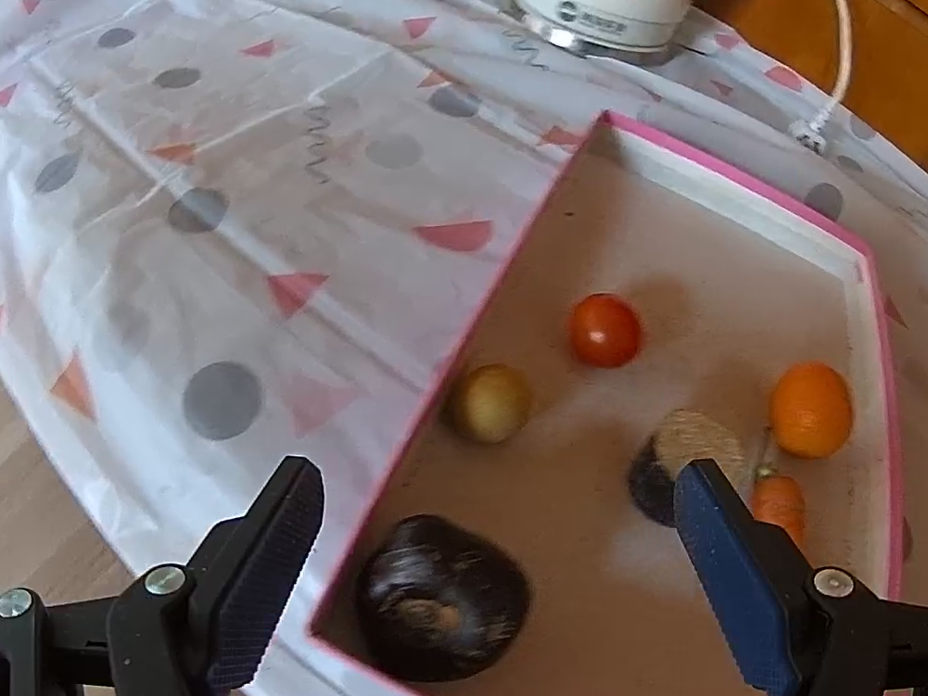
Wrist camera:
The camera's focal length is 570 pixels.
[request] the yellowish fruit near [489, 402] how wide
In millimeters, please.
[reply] around 27mm
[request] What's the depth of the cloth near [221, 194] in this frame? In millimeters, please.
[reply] around 248mm
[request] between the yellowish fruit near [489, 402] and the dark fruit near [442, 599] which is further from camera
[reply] the yellowish fruit
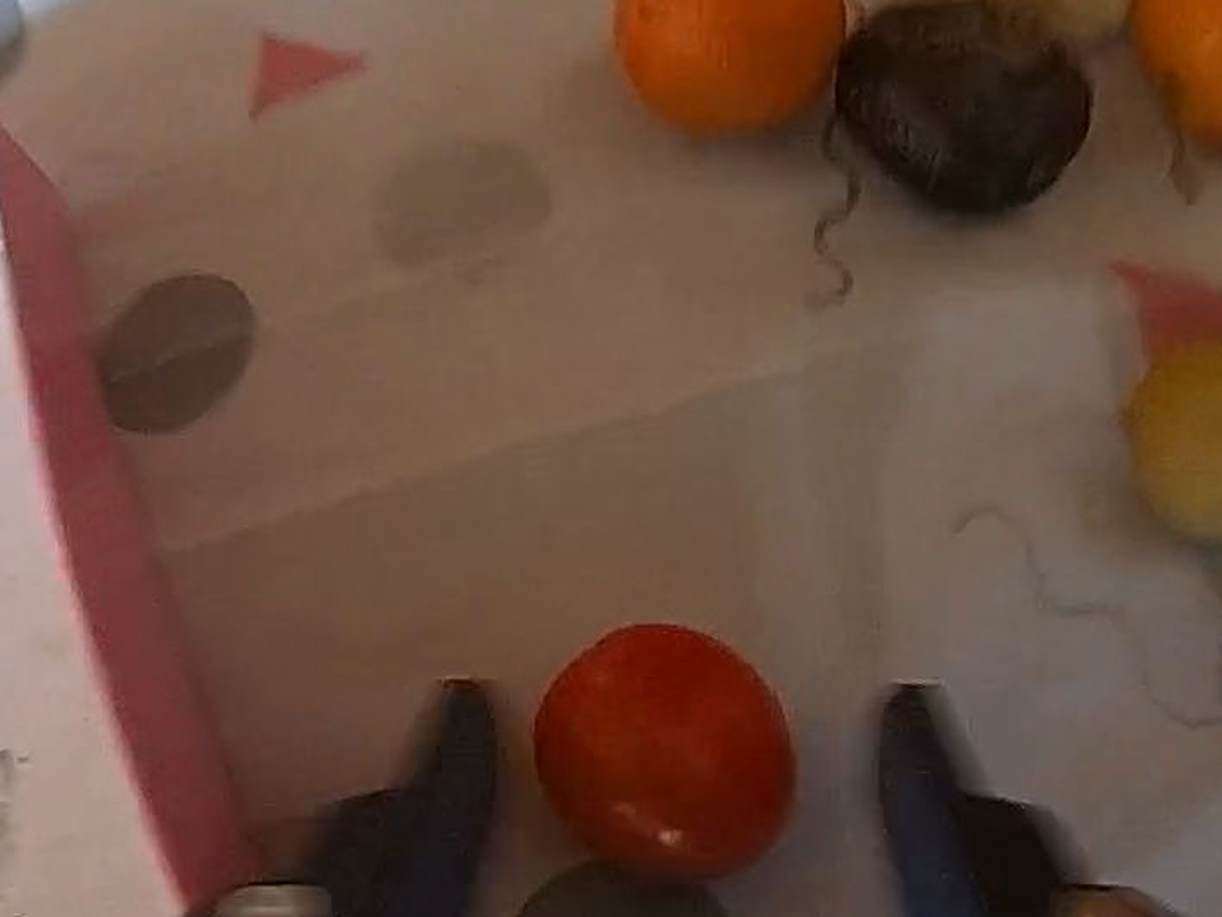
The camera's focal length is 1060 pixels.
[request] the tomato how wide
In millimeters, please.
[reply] around 27mm
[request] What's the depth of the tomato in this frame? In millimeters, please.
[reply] around 111mm
